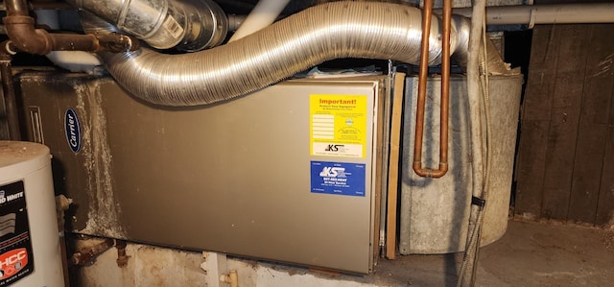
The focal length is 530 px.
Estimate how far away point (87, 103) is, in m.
1.346
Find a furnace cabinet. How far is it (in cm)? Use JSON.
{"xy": [223, 167], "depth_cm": 128.1}
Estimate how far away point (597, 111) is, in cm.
158.0
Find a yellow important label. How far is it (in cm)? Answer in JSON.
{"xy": [338, 125], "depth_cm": 118.0}
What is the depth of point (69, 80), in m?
1.349
